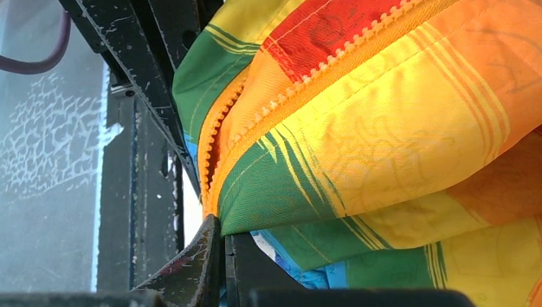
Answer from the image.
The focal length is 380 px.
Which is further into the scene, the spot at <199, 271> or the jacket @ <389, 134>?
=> Comparing the spot at <199, 271> with the jacket @ <389, 134>, the object at greater depth is the jacket @ <389, 134>.
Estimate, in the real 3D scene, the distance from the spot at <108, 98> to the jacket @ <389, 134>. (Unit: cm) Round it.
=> From the spot at <108, 98> to the jacket @ <389, 134> it is 44 cm.
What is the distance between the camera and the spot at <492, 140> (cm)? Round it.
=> The camera is separated from the spot at <492, 140> by 12 cm.
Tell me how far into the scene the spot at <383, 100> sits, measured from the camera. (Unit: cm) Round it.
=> Seen from the camera, the spot at <383, 100> lies at a depth of 12 cm.
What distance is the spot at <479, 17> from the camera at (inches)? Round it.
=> From the viewpoint of this photo, the spot at <479, 17> is 5 in away.
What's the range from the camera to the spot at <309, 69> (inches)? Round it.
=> The camera sees the spot at <309, 69> at a depth of 5 in.
